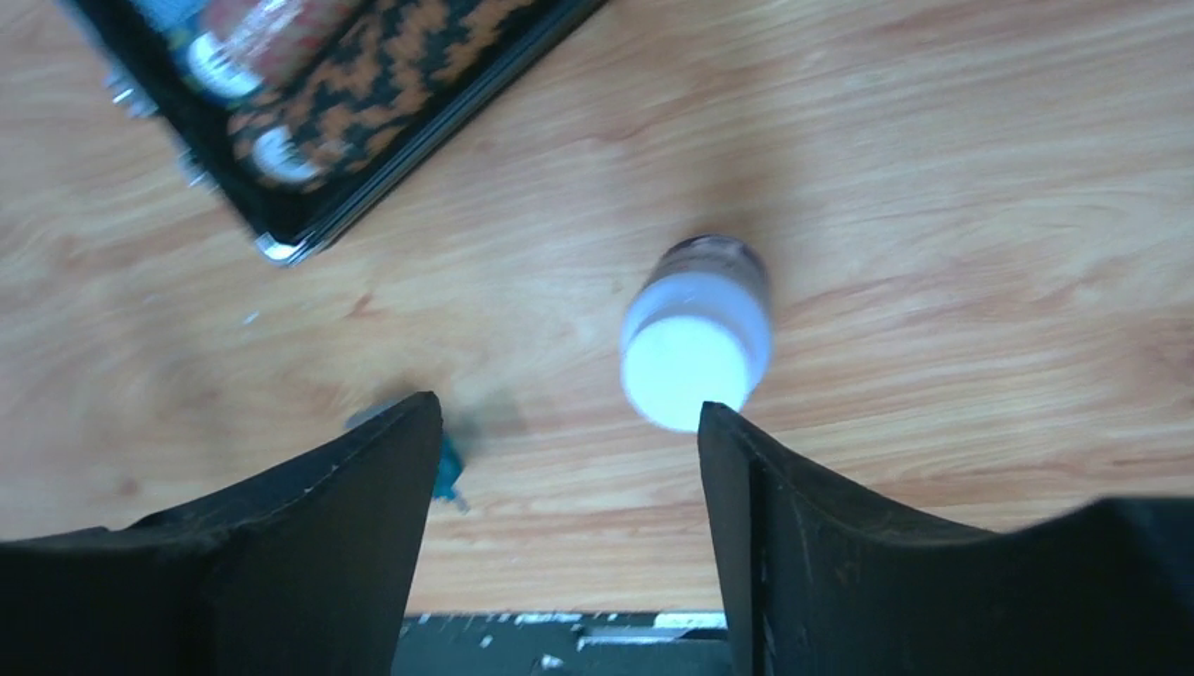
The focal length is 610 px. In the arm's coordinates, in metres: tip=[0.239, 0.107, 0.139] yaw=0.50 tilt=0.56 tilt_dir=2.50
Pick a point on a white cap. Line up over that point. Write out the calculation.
White cap: at (686, 359)
Where the gripper would land: (622, 322)
Gap right in the picture: about 0.025 m
Gap up in the picture: about -0.002 m
Picture right, in the arm's axes = (cos(yaw), sin(yaw)) = (cos(0.50), sin(0.50)) = (0.878, 0.479)
Picture up, in the arm's axes = (-sin(yaw), cos(yaw)) = (-0.479, 0.878)
Move = gap right * picture right + gap up * picture up = 0.025 * (0.878, 0.479) + (-0.002) * (-0.479, 0.878) = (0.023, 0.010) m
Goal = tip + move = (0.239, 0.107) + (0.023, 0.010) = (0.262, 0.117) m
Distance to move = sqrt(0.023^2 + 0.010^2) = 0.025 m
Already lined up (within 0.02 m)? 0.025 >= 0.02, so no
